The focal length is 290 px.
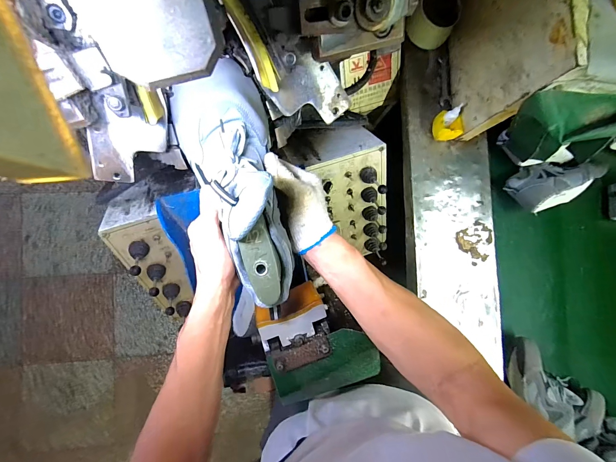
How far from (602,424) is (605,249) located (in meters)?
0.501

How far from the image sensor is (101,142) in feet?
1.154

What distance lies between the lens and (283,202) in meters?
0.397

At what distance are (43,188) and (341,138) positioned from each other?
140.7 cm

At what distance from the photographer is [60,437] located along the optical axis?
1.355m

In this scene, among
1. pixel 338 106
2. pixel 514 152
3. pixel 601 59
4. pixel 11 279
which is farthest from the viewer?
pixel 11 279

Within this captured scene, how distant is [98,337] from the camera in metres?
1.363

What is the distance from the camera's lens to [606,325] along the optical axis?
0.957 meters

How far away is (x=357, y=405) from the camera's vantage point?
49.0cm

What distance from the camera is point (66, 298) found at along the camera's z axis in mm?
1361

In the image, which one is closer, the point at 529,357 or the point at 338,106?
the point at 338,106

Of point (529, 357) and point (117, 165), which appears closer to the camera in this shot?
point (117, 165)

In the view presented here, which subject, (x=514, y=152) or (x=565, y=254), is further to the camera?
(x=565, y=254)

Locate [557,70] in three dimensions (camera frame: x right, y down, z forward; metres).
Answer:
(0.437, -0.280, 0.516)

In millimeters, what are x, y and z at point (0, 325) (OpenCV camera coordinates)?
(-1364, 421, 1307)

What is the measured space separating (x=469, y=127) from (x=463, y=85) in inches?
4.65

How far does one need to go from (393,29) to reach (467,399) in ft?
1.362

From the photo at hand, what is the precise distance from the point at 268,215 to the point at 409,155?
60.4 centimetres

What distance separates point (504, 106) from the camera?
627 millimetres

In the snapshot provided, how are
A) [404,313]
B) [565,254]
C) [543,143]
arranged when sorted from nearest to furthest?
[404,313], [543,143], [565,254]

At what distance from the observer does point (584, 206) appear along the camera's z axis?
88.2 cm

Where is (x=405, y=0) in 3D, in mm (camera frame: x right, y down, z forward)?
(95, -225, 288)

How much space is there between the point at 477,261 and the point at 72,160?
0.907 meters
